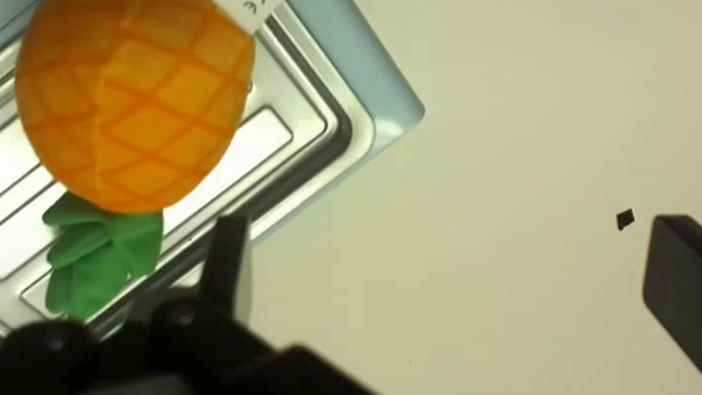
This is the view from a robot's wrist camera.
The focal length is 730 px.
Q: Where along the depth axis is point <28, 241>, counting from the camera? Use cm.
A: 34.6
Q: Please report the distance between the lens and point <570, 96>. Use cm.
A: 66.7
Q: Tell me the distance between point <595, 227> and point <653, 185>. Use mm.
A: 71
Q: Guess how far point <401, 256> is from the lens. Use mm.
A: 694
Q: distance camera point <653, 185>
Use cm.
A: 76.1
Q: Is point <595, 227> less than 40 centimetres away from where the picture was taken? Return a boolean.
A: false
